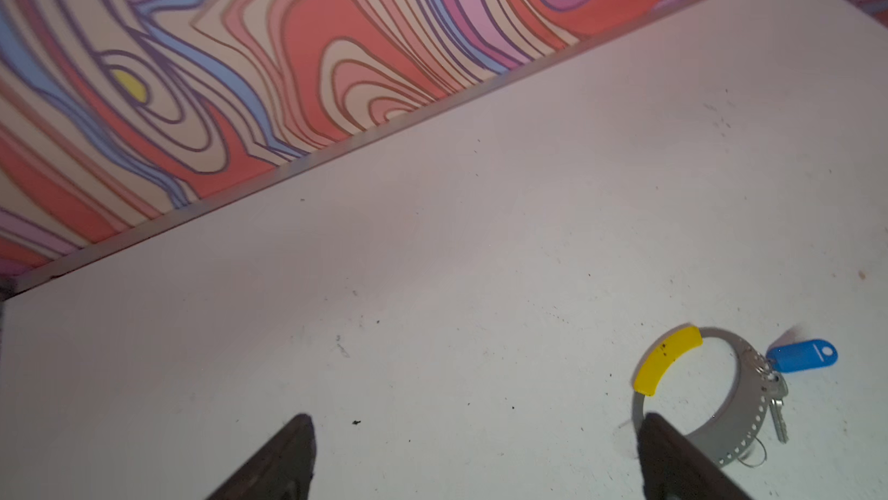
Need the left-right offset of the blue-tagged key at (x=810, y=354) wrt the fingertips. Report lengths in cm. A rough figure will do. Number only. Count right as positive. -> 29
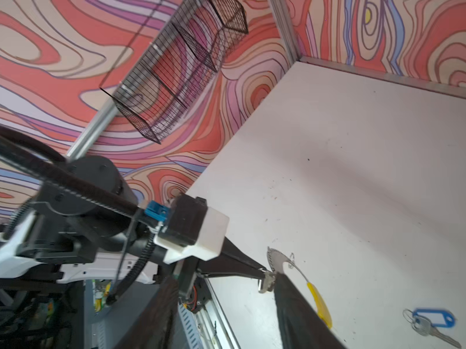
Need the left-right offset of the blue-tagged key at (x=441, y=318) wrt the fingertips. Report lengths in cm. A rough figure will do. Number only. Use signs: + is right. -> 35
